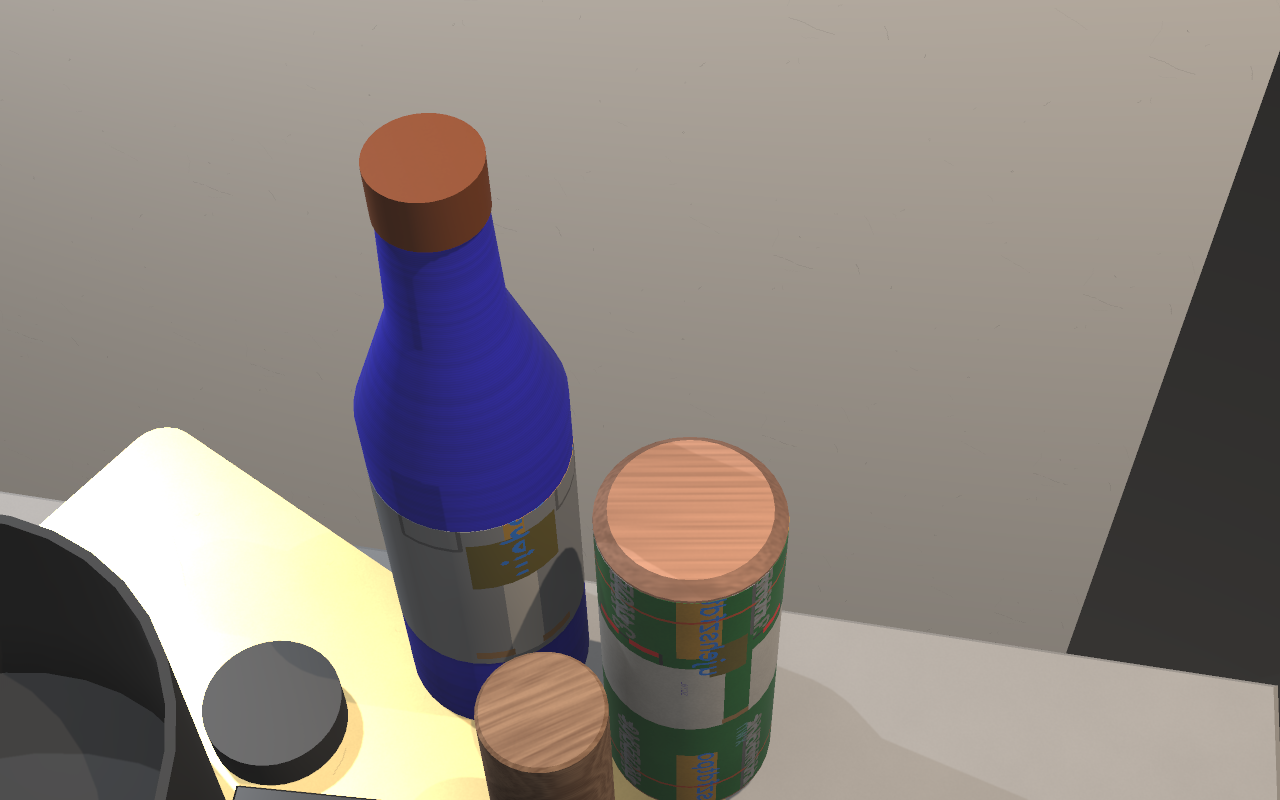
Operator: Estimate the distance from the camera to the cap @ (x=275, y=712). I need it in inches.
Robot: roughly 22.4 inches
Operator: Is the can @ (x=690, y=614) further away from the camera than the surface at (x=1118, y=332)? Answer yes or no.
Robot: no
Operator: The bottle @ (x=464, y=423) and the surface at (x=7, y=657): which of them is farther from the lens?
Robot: the surface at (x=7, y=657)
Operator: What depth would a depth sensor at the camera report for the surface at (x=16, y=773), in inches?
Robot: roughly 22.4 inches
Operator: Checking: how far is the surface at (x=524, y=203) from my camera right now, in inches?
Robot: roughly 37.2 inches
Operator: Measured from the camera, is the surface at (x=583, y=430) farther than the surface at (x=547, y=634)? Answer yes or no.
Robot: yes
